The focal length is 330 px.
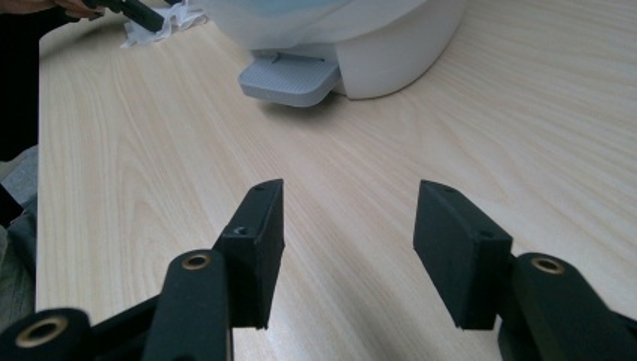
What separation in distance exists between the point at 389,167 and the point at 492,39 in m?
0.140

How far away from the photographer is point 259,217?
80 mm

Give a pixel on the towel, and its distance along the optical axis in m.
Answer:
(172, 20), 0.384 m

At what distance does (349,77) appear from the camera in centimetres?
21.2

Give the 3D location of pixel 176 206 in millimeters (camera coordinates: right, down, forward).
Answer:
(-89, 17, 206)

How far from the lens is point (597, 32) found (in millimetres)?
220

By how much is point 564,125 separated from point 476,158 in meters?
0.053

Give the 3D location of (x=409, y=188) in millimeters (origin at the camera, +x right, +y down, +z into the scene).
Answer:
(49, 5, 177)

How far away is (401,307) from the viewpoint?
141mm

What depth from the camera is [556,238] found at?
14.4 centimetres

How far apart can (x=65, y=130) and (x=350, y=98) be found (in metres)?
0.261

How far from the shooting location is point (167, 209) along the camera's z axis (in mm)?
206

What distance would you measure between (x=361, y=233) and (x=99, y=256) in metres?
0.156

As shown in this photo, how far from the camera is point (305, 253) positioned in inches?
6.56

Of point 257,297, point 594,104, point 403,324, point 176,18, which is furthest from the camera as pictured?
point 176,18

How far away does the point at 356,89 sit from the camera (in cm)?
21.9

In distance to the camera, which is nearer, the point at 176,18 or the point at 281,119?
the point at 281,119

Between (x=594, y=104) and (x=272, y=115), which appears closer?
(x=594, y=104)
